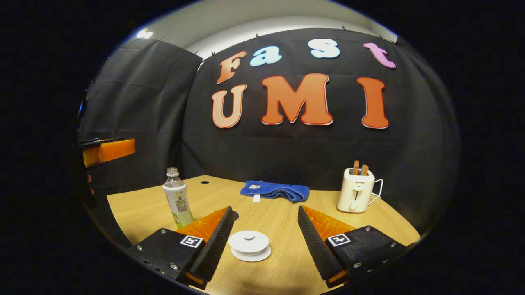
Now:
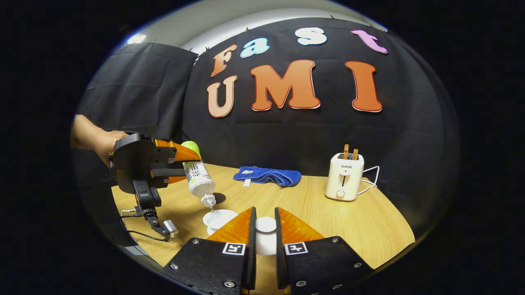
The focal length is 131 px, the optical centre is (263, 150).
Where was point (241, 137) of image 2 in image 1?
[248, 149]
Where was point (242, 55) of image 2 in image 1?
[252, 63]
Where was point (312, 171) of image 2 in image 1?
[319, 186]
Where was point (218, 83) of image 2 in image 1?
[225, 92]
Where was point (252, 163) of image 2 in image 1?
[258, 177]
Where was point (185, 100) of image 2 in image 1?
[187, 107]
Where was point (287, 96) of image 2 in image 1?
[300, 111]
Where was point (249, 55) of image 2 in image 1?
[259, 64]
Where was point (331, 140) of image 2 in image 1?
[340, 156]
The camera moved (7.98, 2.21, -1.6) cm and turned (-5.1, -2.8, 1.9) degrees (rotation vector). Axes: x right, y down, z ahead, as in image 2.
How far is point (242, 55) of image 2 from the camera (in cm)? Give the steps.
Match in image 1: (252, 63)
Lens distortion: too large to triangulate
Depth by eye ~ 68.5 cm
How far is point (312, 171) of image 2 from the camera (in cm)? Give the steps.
Match in image 1: (319, 186)
Lens distortion: too large to triangulate
Depth by eye ~ 61.4 cm
